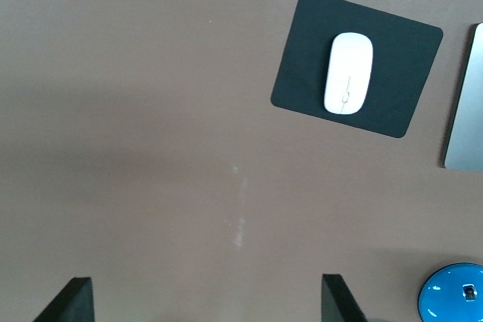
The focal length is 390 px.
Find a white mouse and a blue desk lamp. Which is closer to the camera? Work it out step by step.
White mouse: pixel (349, 73), depth: about 52.5 cm
Blue desk lamp: pixel (463, 302), depth: about 62.0 cm
Depths: 52.5 < 62.0
Closer: white mouse
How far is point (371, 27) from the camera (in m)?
0.529
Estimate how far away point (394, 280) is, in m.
0.639
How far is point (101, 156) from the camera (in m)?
0.582
